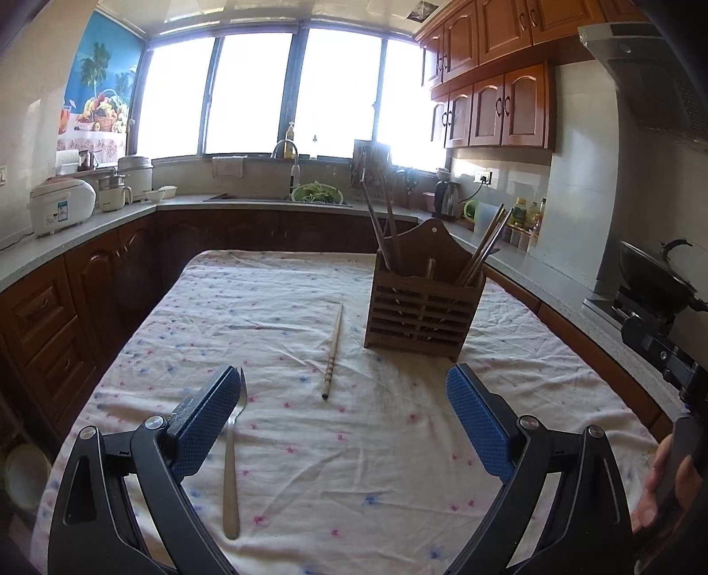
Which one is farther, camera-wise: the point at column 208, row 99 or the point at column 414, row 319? point at column 208, row 99
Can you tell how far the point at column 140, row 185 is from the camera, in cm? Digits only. 120.3
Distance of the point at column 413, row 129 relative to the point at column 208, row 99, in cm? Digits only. 146.0
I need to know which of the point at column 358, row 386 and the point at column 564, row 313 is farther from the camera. point at column 564, row 313
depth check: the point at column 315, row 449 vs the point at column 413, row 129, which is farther point at column 413, row 129
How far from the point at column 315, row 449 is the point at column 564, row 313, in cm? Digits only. 59.7
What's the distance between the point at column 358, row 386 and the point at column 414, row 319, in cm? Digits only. 11.5
